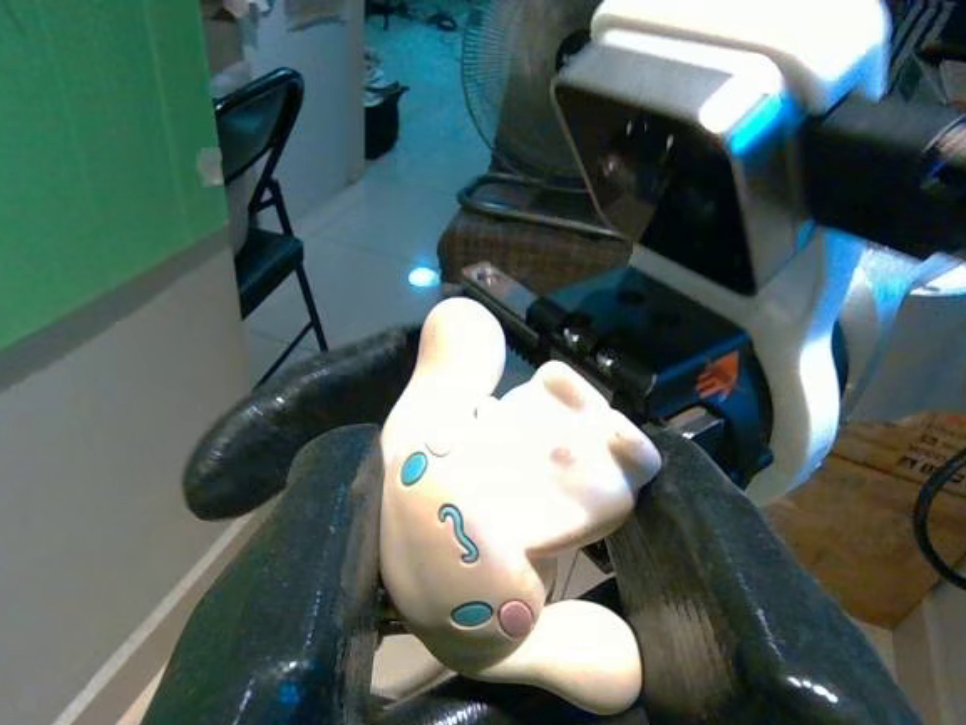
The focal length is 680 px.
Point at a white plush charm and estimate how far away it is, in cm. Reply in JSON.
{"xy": [521, 478], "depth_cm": 8.8}
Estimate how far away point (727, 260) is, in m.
0.121
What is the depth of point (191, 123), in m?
0.729
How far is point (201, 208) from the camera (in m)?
0.790
